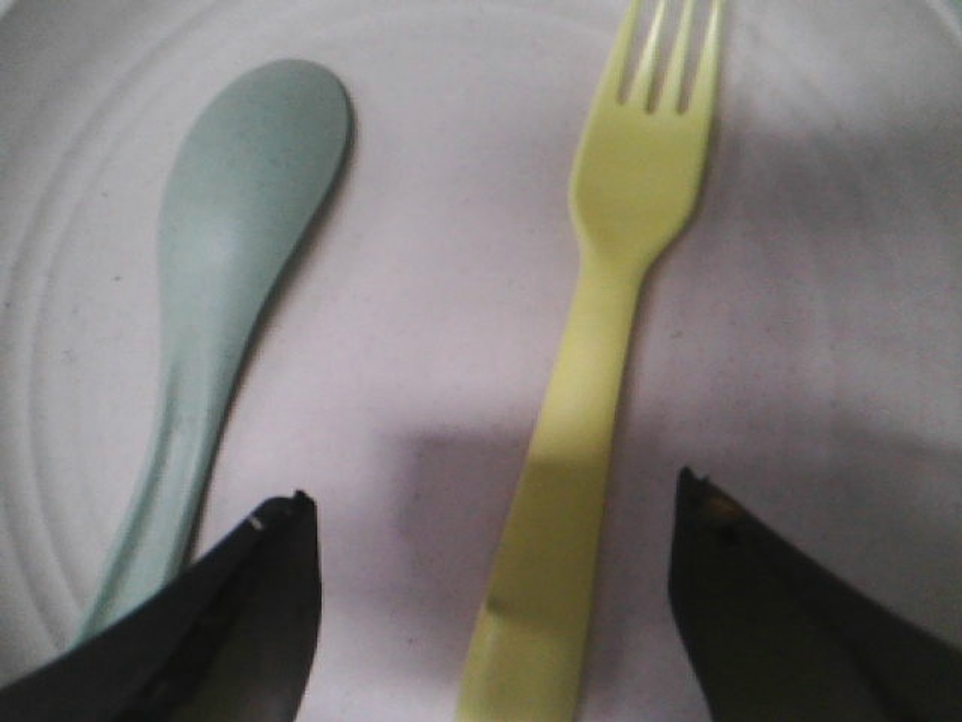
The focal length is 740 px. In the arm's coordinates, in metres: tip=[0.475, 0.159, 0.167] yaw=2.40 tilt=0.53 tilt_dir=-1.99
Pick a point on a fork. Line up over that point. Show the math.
Fork: pixel (602, 346)
Where the gripper would land: (520, 528)
Gap right in the picture ~ 0.017 m
Gap up in the picture ~ 0.035 m
Picture right, in the arm's axes = (cos(yaw), sin(yaw)) = (cos(2.40), sin(2.40)) = (-0.737, 0.675)
Picture up, in the arm's axes = (-sin(yaw), cos(yaw)) = (-0.675, -0.737)
Move = gap right * picture right + gap up * picture up = 0.017 * (-0.737, 0.675) + 0.035 * (-0.675, -0.737) = (-0.036, -0.014) m
Goal = tip + move = (0.475, 0.159) + (-0.036, -0.014) = (0.439, 0.145) m
Length of the move = sqrt((-0.036)**2 + (-0.014)**2) = 0.039 m
Lined up before moving (within 0.02 m)? 0.039 >= 0.02, so no
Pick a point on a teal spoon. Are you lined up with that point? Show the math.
Teal spoon: pixel (226, 300)
Where the gripper would land: (520, 528)
Gap right in the picture ~ -0.058 m
Gap up in the picture ~ 0.046 m
Picture right, in the arm's axes = (cos(yaw), sin(yaw)) = (cos(2.40), sin(2.40)) = (-0.737, 0.675)
Picture up, in the arm's axes = (-sin(yaw), cos(yaw)) = (-0.675, -0.737)
Move = gap right * picture right + gap up * picture up = -0.058 * (-0.737, 0.675) + 0.046 * (-0.675, -0.737) = (0.012, -0.073) m
Goal = tip + move = (0.475, 0.159) + (0.012, -0.073) = (0.487, 0.086) m
Length of the move = sqrt(0.012**2 + (-0.073)**2) = 0.074 m
Lined up (within 0.02 m)? 0.074 >= 0.02, so no
